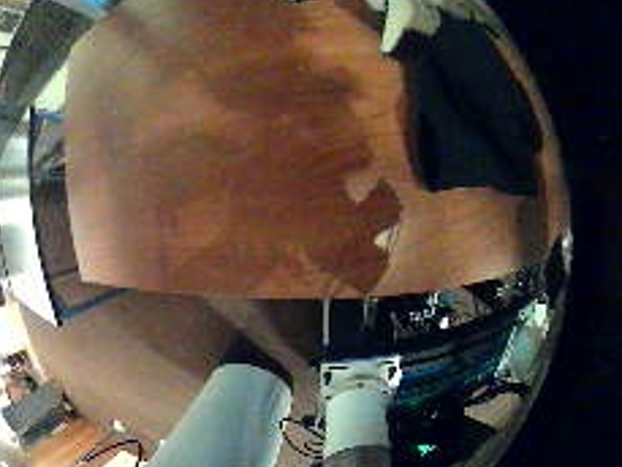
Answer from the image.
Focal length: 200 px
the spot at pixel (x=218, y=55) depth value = 18.6 centimeters
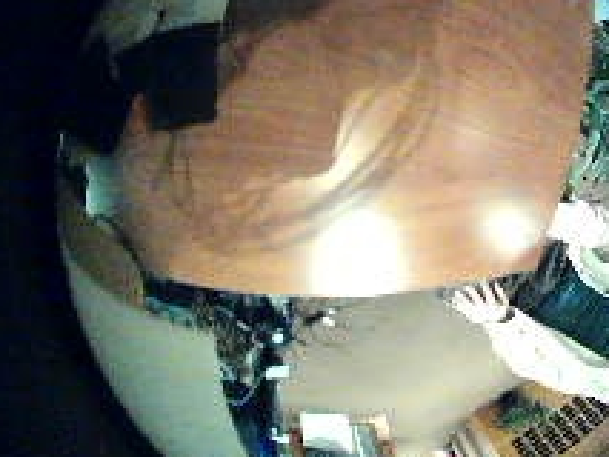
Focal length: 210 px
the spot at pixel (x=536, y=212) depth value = 12.1 centimeters
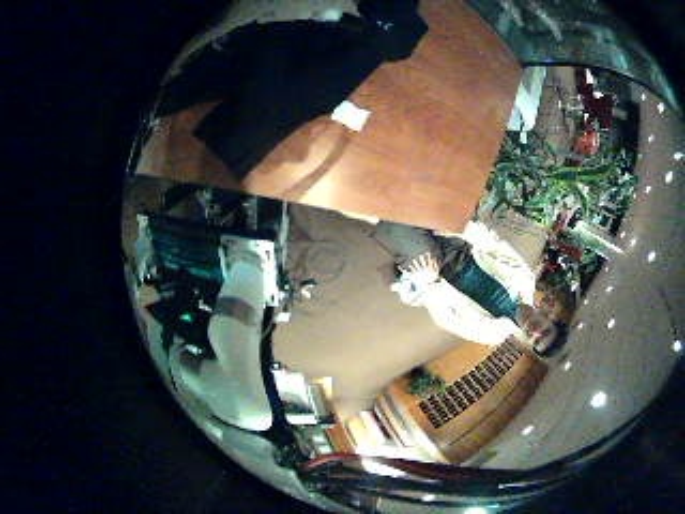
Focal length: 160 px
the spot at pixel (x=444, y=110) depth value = 28.1 centimeters
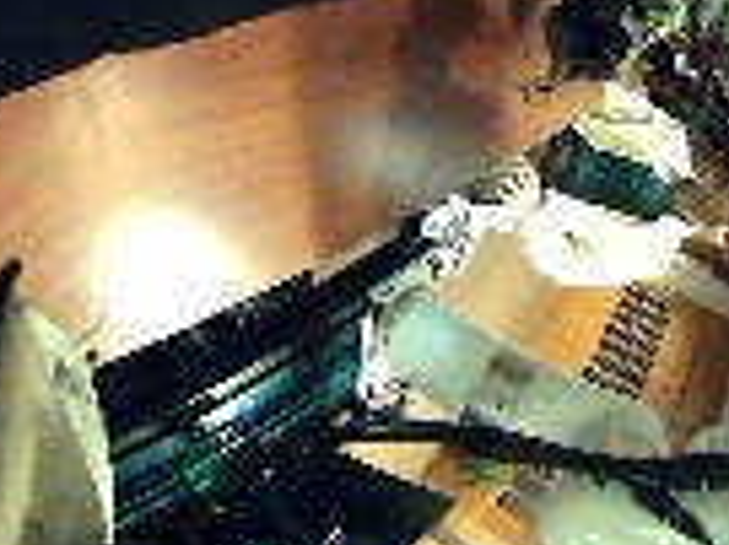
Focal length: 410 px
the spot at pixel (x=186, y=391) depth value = 30.2 centimeters
